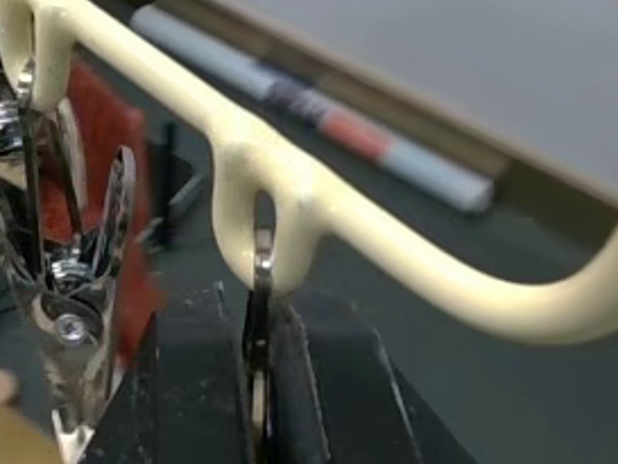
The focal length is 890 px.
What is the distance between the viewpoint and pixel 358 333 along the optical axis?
8.3cm

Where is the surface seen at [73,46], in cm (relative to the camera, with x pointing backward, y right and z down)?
(-9.8, -2.7, -2.1)

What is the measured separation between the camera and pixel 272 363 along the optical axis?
83mm

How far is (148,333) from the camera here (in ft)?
0.263

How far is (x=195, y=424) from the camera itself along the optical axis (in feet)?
0.229

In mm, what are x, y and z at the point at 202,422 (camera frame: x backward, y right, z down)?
(-70, -9, 15)

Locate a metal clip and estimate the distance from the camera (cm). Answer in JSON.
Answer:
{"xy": [256, 320], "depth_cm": 8.7}

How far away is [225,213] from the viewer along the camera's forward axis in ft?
0.309

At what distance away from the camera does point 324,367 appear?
78 millimetres

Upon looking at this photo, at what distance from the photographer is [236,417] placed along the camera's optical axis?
0.071m

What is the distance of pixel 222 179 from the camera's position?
0.308ft
